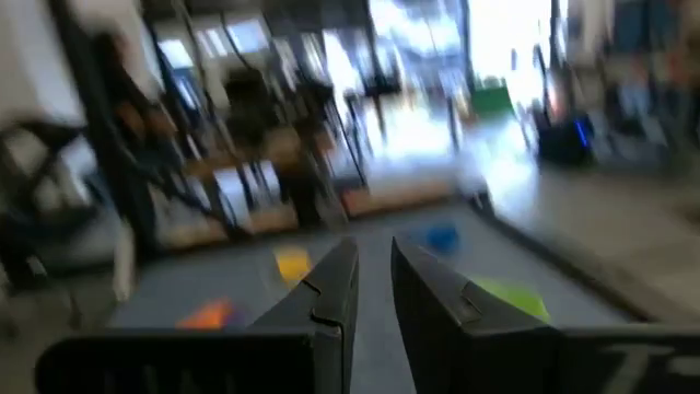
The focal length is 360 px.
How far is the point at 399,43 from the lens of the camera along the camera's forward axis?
11.789 feet

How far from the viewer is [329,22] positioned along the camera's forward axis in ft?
11.167

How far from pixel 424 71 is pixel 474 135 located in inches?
34.84

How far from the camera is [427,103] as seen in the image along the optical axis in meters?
3.793

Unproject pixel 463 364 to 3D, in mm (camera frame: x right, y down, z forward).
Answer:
(20, 28, 60)

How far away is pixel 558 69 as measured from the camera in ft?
11.866

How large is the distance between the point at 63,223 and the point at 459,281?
2.427 meters

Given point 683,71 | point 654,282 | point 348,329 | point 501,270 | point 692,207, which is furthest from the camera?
point 683,71

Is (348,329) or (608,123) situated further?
(608,123)

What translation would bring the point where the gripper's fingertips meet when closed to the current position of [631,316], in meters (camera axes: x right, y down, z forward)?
(0.334, 0.125, 0.319)

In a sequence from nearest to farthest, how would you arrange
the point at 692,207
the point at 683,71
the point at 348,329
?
the point at 348,329 → the point at 692,207 → the point at 683,71

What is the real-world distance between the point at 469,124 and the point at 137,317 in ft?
12.711

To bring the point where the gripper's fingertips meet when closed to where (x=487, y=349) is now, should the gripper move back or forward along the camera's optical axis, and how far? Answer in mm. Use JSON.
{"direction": "back", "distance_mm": 56}

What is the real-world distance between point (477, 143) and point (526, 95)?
0.708m

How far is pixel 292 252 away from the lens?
700 millimetres

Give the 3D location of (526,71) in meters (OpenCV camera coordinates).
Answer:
(1.893, -1.335, 3.745)

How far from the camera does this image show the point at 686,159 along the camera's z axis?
9.899 ft

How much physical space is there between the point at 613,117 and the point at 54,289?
423.3 cm

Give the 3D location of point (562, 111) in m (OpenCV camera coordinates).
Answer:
(2.236, -0.903, 3.680)

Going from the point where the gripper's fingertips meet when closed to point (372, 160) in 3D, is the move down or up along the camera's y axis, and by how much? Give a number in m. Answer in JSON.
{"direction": "up", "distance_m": 0.423}

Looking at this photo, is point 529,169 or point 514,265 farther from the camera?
point 529,169

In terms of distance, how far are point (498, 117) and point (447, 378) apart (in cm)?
425.4

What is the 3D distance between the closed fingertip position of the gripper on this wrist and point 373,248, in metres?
0.574

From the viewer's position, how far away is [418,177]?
11.711 ft

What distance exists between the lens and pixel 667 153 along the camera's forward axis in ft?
10.206

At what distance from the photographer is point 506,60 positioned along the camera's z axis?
3.740m

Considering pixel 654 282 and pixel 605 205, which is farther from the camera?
pixel 605 205
